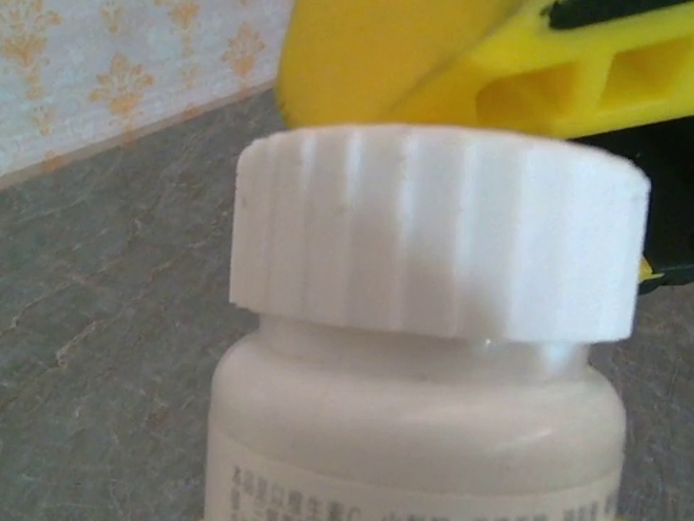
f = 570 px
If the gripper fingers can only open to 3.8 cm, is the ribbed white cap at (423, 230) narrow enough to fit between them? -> Yes
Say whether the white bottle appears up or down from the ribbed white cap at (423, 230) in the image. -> Down
